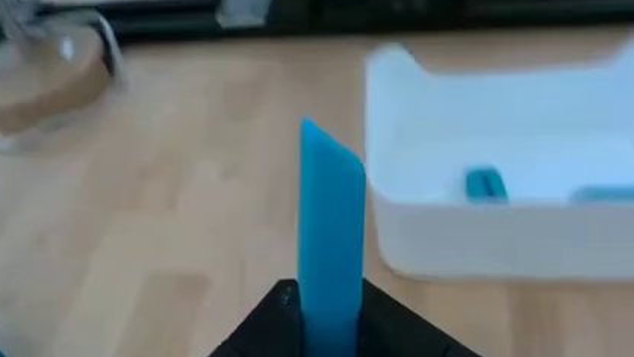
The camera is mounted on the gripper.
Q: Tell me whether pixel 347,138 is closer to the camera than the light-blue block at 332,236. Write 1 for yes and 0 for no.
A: 0
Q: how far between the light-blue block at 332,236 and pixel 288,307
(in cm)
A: Estimated: 1.5 centimeters.
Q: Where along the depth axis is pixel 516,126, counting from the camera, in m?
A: About 0.365 meters.
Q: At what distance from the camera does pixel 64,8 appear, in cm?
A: Depth: 58.0 centimeters.
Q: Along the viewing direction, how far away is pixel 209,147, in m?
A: Pixel 209,147 sits about 0.411 meters away.
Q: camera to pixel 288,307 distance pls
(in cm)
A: I'd say 8.7 centimeters.
